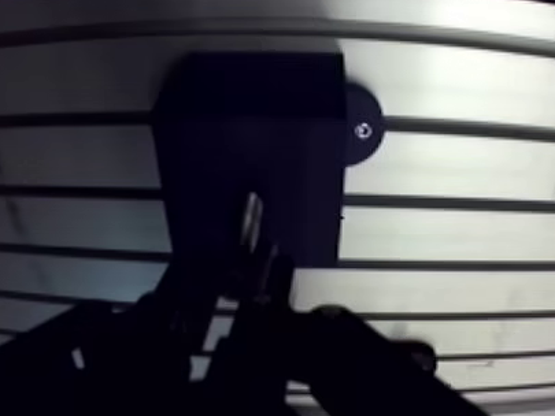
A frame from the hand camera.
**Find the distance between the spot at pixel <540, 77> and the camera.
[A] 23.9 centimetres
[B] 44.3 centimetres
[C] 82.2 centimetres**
A

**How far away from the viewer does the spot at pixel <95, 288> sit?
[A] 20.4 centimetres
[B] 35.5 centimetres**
B

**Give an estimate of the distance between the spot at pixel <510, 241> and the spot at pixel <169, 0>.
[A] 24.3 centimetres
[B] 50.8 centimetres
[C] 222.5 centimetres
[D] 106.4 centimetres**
A

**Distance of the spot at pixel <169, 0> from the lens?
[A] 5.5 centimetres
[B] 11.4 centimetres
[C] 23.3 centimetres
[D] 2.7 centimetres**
C

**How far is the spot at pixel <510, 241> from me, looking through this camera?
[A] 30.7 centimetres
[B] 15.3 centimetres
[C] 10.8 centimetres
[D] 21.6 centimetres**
A

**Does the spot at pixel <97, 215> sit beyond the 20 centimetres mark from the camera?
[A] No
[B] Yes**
B

